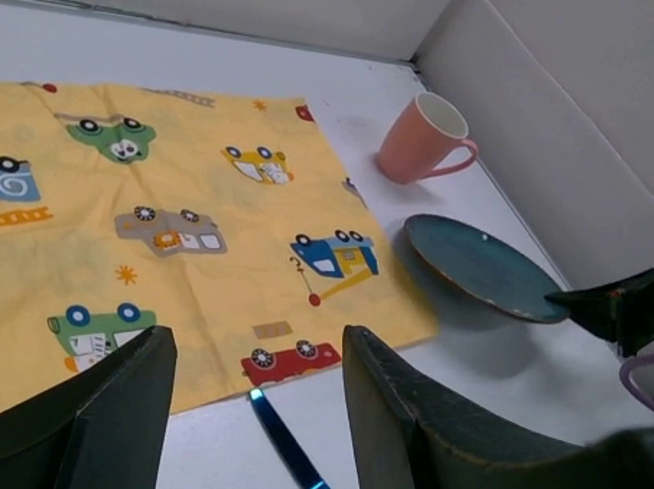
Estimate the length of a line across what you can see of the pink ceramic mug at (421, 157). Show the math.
Real span ≈ 11.7 cm
Opposite edges: (401, 185), (458, 110)
Span in pixels = √((458 − 401)² + (185 − 110)²) = 94 px
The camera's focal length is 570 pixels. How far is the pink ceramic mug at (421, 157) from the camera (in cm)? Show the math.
Distance from the camera = focal length × real span / span in pixels = 570 × 11.7 / 94 = 70.9 cm
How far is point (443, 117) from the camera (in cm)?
72.8
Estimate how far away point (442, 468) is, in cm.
6.1
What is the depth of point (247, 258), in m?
0.55
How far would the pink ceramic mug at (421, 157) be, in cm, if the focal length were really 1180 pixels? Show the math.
Distance from the camera = focal length × real span / span in pixels = 1180 × 11.7 / 94 = 146.9 cm
